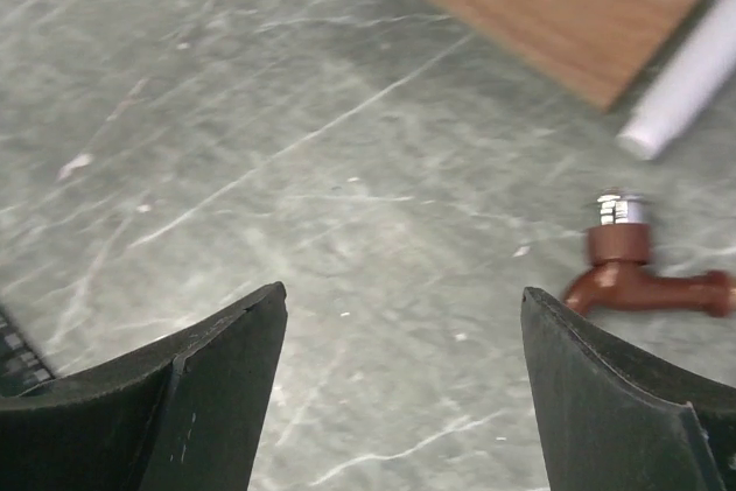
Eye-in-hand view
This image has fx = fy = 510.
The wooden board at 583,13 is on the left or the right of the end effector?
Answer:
right
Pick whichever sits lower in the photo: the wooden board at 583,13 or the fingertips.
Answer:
the fingertips
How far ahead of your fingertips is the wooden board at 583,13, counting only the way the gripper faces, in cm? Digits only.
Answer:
25.9
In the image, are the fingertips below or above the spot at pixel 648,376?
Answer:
above
